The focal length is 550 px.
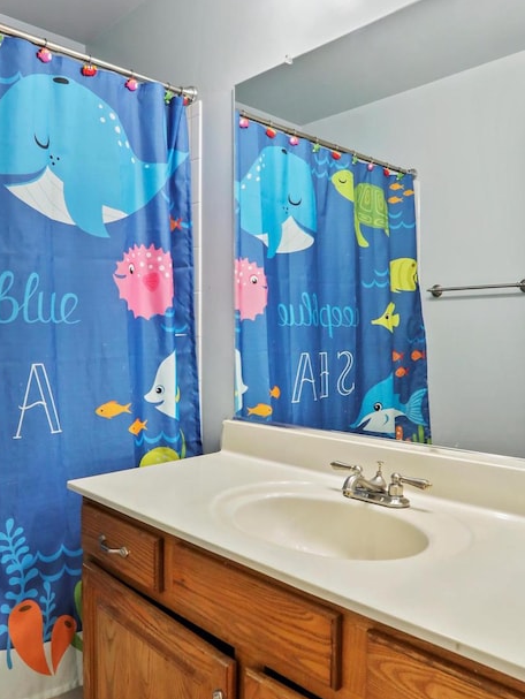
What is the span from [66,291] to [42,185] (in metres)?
0.30

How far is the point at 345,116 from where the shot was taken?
146 cm

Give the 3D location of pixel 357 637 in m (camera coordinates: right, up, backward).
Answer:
(0.14, -0.42, -0.82)

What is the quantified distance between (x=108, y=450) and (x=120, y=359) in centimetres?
28

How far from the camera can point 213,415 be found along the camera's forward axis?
183 centimetres

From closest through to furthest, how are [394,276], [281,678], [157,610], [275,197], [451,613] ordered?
[451,613], [281,678], [157,610], [394,276], [275,197]

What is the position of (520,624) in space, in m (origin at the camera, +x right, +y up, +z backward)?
(0.33, -0.35, -0.73)

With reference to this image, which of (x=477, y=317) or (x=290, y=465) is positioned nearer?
(x=477, y=317)

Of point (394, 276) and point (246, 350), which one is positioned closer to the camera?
point (394, 276)

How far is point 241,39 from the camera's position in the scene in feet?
5.47

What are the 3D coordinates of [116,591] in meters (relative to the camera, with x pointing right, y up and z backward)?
(-0.34, -0.56, -1.27)

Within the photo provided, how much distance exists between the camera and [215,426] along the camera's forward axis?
182 centimetres

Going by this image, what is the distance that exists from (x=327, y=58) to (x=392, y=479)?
1.09 m

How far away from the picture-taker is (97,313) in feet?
5.26

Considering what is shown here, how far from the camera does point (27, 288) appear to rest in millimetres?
1475

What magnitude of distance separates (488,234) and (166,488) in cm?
93

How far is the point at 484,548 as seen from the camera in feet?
3.21

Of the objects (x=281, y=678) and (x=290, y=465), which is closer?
(x=281, y=678)

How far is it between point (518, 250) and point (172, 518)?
0.89m

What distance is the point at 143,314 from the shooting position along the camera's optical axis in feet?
5.61

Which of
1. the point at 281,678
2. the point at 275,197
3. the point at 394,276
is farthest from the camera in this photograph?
the point at 275,197

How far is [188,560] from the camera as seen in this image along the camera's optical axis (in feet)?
3.57

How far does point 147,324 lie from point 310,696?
3.70ft
